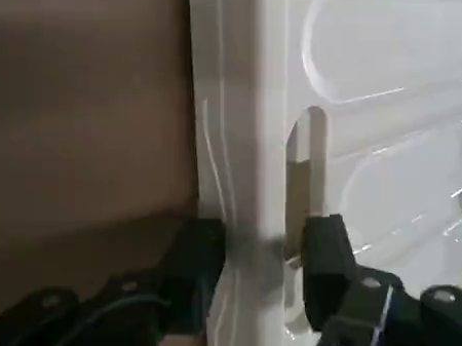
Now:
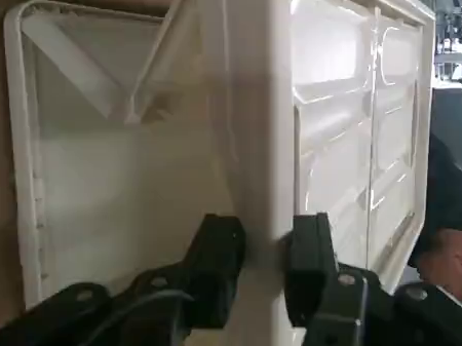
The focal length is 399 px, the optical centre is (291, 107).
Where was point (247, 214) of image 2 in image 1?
moved
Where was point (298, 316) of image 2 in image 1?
on the gripper
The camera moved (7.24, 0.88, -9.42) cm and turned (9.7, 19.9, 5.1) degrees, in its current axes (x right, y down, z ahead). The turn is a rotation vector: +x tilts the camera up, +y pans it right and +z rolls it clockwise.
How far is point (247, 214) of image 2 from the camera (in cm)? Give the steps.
Match in image 1: it moved, so can't triangulate
Depth ≈ 13.1 cm
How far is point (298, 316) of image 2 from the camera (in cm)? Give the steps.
Match in image 1: it moves with the camera, so can't triangulate
Depth ≈ 11.6 cm
